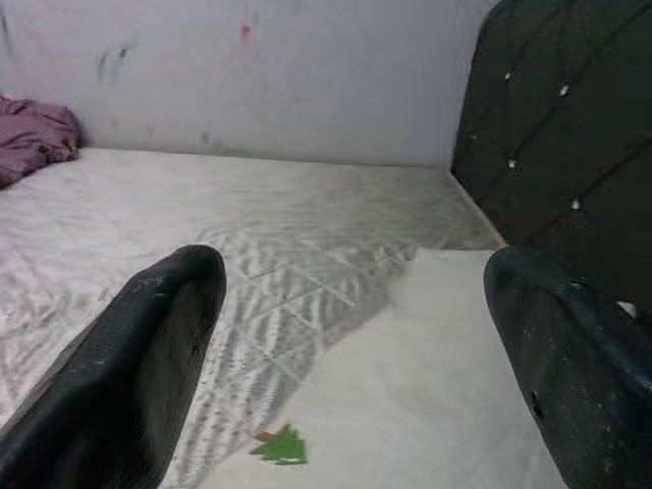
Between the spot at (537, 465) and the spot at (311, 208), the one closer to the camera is the spot at (537, 465).
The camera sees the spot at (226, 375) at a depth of 0.555 meters.
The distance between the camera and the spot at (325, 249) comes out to 0.869 meters.
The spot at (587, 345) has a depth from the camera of 0.063 meters.
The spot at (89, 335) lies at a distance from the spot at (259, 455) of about 0.308 meters.
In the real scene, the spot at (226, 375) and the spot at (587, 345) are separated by 0.547 meters, point to point.
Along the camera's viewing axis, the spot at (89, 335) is 0.062 meters out.
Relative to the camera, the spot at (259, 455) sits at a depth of 0.328 meters.
